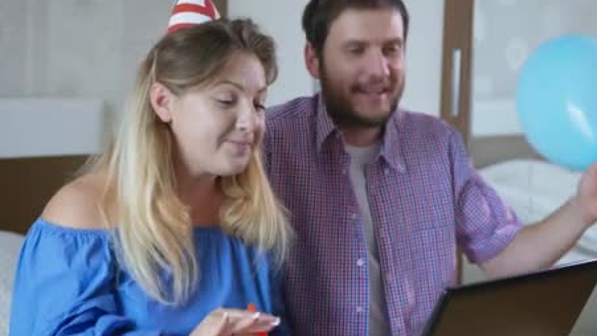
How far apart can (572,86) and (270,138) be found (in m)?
0.62

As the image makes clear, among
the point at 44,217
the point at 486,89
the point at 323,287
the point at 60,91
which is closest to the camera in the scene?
the point at 44,217

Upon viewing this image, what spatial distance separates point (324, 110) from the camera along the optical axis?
1.79 meters

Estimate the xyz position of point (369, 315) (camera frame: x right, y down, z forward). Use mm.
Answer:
(146, 302, 1752)

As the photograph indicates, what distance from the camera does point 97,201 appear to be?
136cm

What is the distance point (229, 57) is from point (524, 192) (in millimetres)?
1567

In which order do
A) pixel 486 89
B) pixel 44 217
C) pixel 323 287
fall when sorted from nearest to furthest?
pixel 44 217 → pixel 323 287 → pixel 486 89

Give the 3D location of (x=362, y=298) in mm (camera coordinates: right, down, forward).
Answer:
(126, 259, 1702)

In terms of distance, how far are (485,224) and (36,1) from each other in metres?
1.26

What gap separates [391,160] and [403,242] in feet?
0.57

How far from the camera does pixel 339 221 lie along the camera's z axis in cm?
174

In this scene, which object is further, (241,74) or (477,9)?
(477,9)

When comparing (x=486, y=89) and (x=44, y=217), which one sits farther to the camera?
(x=486, y=89)

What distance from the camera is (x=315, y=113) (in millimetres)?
1825

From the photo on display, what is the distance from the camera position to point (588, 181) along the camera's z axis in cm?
160

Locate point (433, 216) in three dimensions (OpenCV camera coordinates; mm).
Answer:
(290, 104, 1838)

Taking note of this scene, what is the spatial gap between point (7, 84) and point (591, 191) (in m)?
1.45

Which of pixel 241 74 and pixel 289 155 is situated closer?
pixel 241 74

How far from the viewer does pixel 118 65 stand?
2381 mm

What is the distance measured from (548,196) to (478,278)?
35 centimetres

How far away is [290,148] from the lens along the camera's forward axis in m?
1.78

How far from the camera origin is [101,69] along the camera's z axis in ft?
7.71

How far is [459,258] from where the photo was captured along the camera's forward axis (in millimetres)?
2781
